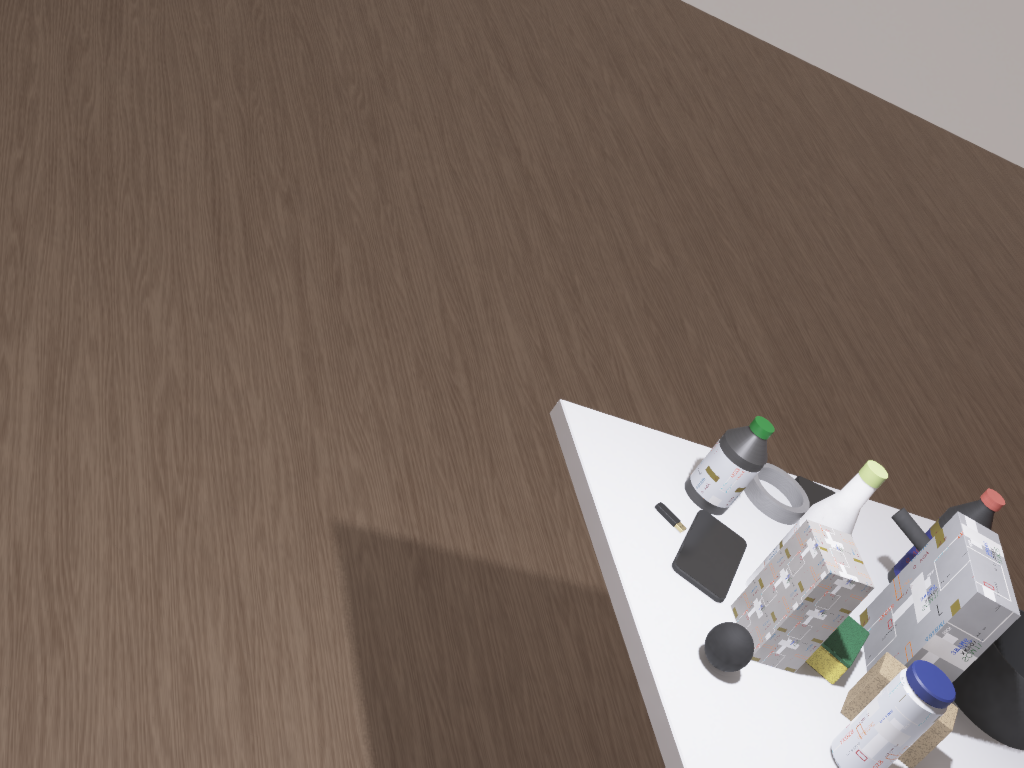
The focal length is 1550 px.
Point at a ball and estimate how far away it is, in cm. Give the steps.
Location: (729, 646)
Edges: (704, 647), (753, 647)
Apparent size = 753 − 704 = 49 px
Real size ≈ 5.5 cm
Depth = focal length × real size ÷ apparent size = 1550 × 5.5 ÷ 49 = 174.0 cm
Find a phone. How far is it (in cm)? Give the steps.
Location: (710, 556)
Edges: (682, 542), (737, 569)
Apparent size = √((737 − 682)² + (569 − 542)²) = 61 px
Real size ≈ 8.1 cm
Depth = focal length × real size ÷ apparent size = 1550 × 8.1 ÷ 61 = 205.8 cm
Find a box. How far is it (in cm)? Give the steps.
Location: (802, 595)
Edges: (754, 651), (852, 539)
Apparent size = √((852 − 754)² + (651 − 539)²) = 149 px
Real size ≈ 17.5 cm
Depth = focal length × real size ÷ apparent size = 1550 × 17.5 ÷ 149 = 182.0 cm
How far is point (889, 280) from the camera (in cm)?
520.5
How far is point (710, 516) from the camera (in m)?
2.020
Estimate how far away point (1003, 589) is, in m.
1.846
